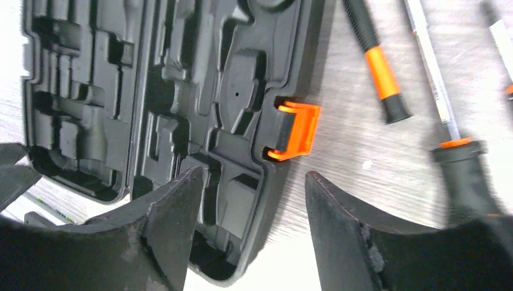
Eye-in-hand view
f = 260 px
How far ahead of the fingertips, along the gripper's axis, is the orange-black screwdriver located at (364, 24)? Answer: 8.4cm
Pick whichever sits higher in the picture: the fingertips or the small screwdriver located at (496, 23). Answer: The small screwdriver located at (496, 23)
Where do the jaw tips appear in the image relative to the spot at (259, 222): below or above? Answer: Above
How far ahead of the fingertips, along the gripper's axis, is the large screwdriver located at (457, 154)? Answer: 0.6cm
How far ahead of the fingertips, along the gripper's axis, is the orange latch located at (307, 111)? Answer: 3.4cm
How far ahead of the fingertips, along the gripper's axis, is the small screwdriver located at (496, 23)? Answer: 6.3cm
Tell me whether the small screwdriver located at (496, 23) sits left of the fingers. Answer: No
